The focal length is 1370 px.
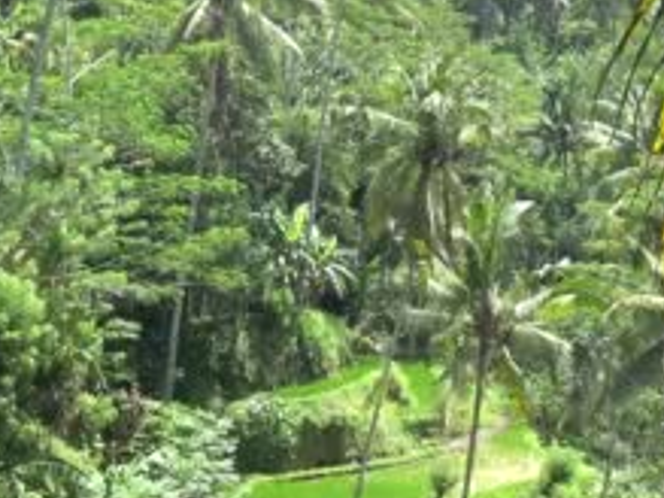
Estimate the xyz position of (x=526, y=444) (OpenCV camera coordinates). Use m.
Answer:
(5.16, 5.24, 36.14)

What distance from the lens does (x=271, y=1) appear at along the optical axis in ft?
102

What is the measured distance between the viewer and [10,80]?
2625 centimetres

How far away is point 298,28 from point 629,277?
69.9 feet

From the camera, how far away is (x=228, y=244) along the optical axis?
2705 centimetres

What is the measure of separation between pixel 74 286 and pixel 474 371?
950 cm

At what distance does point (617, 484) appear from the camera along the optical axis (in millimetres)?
28995

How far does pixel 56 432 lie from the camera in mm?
14157

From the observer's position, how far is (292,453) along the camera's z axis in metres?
32.7

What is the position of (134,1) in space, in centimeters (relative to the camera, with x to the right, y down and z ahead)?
(-415, -531, 3098)

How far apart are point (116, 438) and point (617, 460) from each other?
63.4 ft

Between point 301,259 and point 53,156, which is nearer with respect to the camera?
point 53,156

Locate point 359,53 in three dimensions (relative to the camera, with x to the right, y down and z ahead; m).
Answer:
(0.91, -6.13, 43.76)

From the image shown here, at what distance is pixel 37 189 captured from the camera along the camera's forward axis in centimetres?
2168

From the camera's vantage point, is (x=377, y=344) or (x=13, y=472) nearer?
(x=13, y=472)

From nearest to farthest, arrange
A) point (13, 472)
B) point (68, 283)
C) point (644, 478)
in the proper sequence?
point (13, 472) < point (68, 283) < point (644, 478)

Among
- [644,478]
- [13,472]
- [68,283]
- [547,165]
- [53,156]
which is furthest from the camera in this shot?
[547,165]

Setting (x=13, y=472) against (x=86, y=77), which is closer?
(x=13, y=472)

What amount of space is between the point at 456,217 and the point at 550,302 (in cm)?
372

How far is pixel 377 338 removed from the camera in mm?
44105

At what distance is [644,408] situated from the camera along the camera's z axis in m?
31.1

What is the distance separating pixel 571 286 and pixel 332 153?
2173 centimetres

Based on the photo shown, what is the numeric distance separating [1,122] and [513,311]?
9.35m
